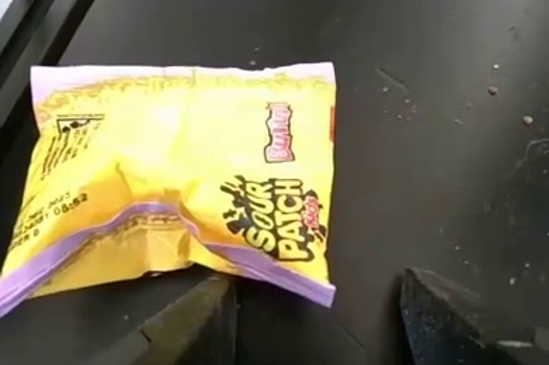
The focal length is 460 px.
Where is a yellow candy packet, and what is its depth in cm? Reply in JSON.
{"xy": [181, 178], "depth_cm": 10.6}
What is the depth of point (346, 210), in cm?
11.9
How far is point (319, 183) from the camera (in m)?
0.111
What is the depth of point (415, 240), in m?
0.116
